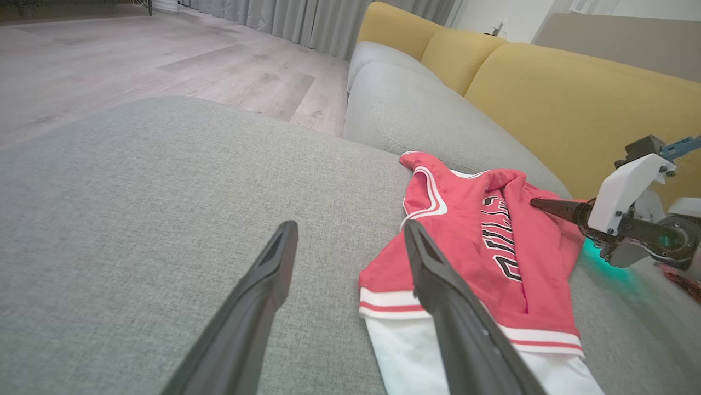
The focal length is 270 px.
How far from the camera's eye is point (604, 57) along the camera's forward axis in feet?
3.456

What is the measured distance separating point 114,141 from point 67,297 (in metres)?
0.171

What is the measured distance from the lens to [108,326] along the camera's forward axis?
0.395 ft

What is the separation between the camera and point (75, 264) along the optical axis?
0.137m

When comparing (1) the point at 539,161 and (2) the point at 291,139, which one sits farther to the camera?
(1) the point at 539,161

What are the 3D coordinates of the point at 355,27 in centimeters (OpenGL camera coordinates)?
(5.6, 211.6, -305.8)

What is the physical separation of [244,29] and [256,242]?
3.401m

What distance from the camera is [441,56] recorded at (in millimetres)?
1956

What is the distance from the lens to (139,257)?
150 millimetres

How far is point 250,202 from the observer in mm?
210

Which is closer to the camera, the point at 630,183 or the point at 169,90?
the point at 630,183

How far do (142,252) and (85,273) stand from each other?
0.089 feet

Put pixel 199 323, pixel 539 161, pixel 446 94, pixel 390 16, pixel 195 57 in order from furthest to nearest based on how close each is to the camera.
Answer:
1. pixel 390 16
2. pixel 195 57
3. pixel 446 94
4. pixel 539 161
5. pixel 199 323

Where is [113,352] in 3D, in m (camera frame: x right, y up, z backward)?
(-0.106, -0.064, -0.114)

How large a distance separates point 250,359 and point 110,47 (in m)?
1.993

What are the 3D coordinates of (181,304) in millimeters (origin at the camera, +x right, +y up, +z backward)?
(-88, -50, -137)

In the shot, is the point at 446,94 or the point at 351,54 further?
the point at 351,54

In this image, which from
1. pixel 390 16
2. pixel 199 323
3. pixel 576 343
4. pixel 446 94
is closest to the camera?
pixel 199 323

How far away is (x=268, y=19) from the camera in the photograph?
2.984 m

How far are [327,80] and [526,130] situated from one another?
5.321 ft

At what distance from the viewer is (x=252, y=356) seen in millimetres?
65

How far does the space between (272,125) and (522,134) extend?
0.976 m

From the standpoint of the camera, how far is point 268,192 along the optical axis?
22.6cm
